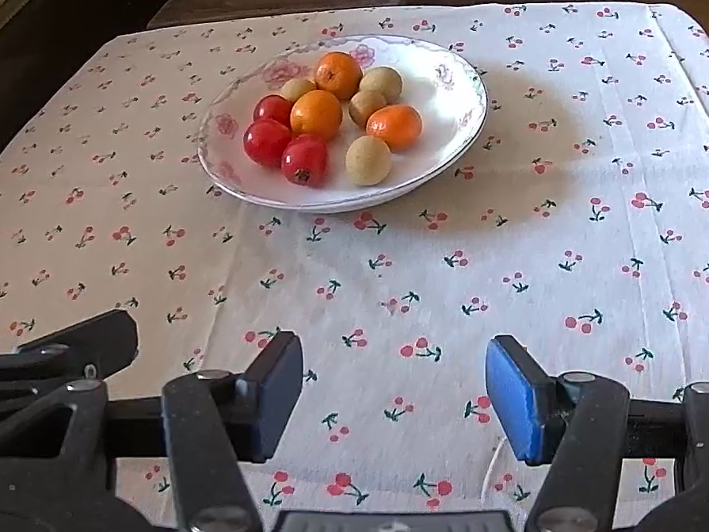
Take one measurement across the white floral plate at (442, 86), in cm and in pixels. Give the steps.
Real size ~ 18.3 cm
Edge pixels: (197, 148), (487, 100)
Apparent size = sqrt((487 - 197)**2 + (148 - 100)**2) = 294 px
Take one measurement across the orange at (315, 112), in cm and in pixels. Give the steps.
Real size ~ 3.3 cm
Edge pixels: (292, 108), (341, 118)
Apparent size = sqrt((341 - 292)**2 + (118 - 108)**2) = 50 px
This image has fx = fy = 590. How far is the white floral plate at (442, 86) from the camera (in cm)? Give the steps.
Distance = focal length * real size / apparent size = 590 * 18.3 / 294 = 36.7 cm
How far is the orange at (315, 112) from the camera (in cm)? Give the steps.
Distance = focal length * real size / apparent size = 590 * 3.3 / 50 = 38.9 cm
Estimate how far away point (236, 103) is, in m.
0.400
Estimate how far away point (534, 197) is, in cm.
33.8
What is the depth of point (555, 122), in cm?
38.3
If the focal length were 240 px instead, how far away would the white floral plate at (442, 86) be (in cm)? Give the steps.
Distance = focal length * real size / apparent size = 240 * 18.3 / 294 = 14.9 cm
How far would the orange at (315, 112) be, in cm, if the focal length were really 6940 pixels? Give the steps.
Distance = focal length * real size / apparent size = 6940 * 3.3 / 50 = 458.0 cm
